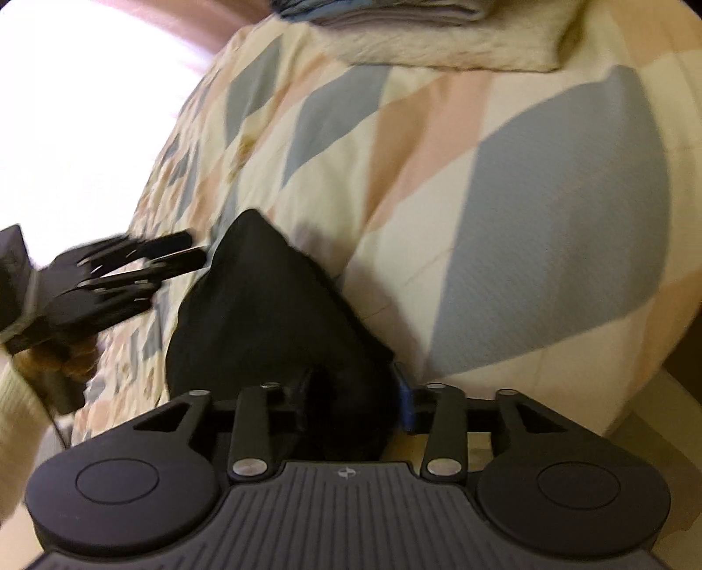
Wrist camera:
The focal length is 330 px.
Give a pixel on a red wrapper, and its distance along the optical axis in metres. Red wrapper not found.
Guess how far the black garment seen at (x=272, y=307) is from the lens. [metres] Round it. 0.19
Do you have the quilt in sight? True or false? True.
